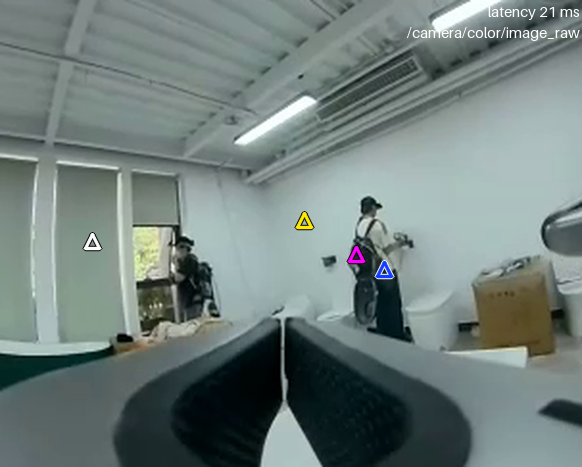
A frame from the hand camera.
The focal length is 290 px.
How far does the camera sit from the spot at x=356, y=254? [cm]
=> 280
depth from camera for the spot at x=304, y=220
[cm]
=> 405
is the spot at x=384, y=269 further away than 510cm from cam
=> No.
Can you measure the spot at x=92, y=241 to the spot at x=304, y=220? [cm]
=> 266
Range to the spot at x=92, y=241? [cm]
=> 279
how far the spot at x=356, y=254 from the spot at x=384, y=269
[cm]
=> 31
